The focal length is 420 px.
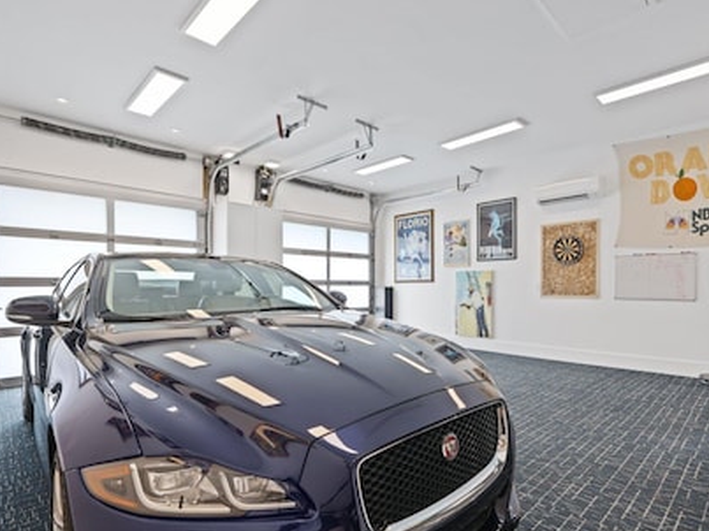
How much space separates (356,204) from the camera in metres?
8.46

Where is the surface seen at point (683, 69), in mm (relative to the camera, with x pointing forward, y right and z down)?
(3443, 2831, -1677)

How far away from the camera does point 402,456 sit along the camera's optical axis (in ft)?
3.38

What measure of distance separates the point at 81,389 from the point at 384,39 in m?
3.04

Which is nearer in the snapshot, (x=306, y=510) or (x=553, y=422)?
(x=306, y=510)

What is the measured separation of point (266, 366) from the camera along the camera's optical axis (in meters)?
1.24

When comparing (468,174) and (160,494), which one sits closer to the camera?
(160,494)

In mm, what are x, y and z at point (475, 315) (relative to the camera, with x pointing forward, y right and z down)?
(7029, 2109, 865)

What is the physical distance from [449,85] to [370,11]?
4.26 feet

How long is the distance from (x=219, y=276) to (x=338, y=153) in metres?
4.23

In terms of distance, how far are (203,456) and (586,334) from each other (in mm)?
5886

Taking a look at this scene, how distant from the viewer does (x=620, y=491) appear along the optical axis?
79.7 inches

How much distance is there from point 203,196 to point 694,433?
6.19 metres

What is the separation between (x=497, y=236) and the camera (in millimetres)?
6799

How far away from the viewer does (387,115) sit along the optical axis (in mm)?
4701

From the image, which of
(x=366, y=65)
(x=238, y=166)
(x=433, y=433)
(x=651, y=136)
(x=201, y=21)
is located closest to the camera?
(x=433, y=433)

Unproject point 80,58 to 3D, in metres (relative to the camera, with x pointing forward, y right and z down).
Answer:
(3.75, -2.26, -1.72)

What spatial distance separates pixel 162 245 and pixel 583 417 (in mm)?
5468

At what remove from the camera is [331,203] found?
8.00 metres

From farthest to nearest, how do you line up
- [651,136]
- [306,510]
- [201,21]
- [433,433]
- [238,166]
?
[238,166] → [651,136] → [201,21] → [433,433] → [306,510]

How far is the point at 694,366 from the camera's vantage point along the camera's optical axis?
4.61m

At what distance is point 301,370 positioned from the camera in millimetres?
1224

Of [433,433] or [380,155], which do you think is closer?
[433,433]
